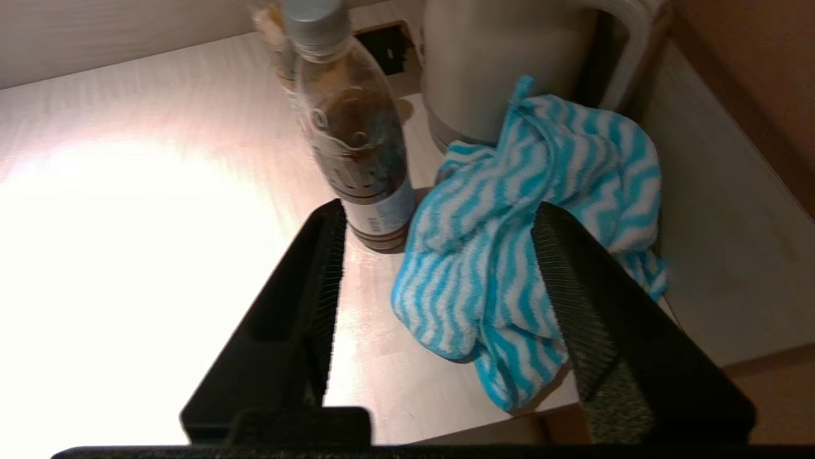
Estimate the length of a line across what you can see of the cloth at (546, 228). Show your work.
Real size ≈ 22.2 cm
Edges: (424, 346), (645, 134)
Apparent size = √((645 - 424)² + (346 - 134)²) = 306 px
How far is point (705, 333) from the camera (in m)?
0.303
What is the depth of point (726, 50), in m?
0.243
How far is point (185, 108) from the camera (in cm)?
50.8
